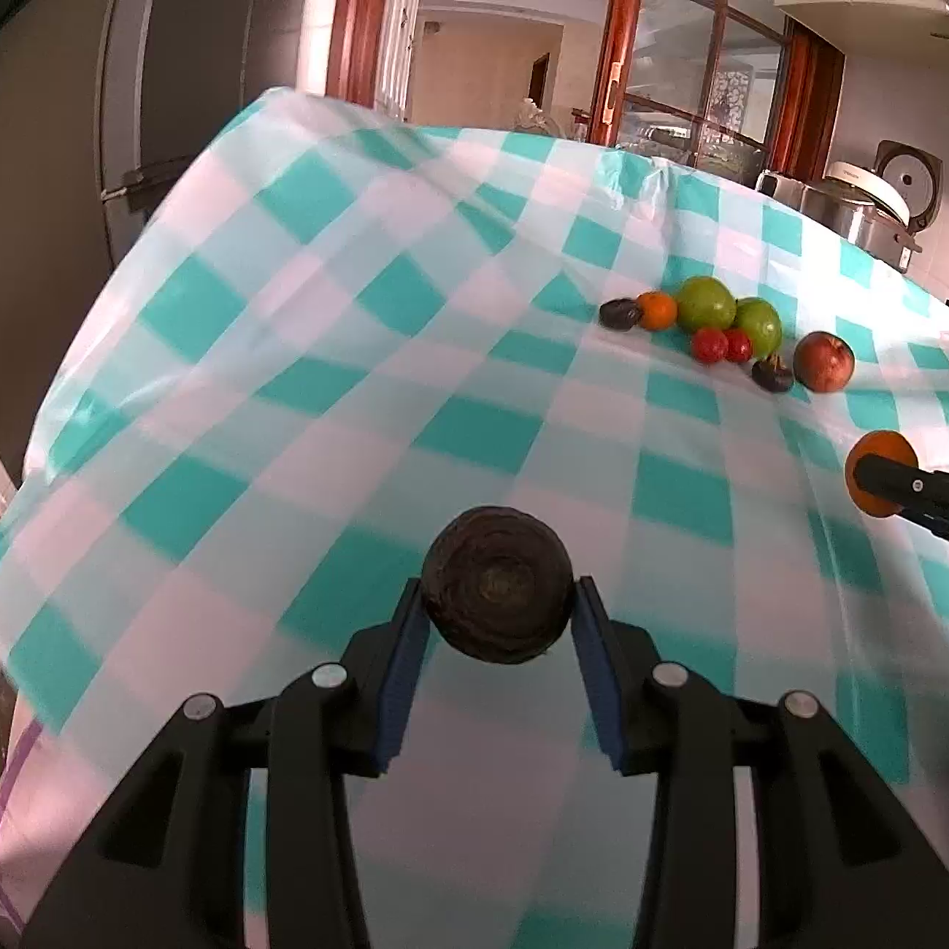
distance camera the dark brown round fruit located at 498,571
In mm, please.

Depth: 113 mm.

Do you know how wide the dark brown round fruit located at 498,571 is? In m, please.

About 0.039 m.

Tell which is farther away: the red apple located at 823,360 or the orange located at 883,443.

The red apple is deeper.

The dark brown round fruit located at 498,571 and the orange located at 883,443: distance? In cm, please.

I get 19.9 cm.

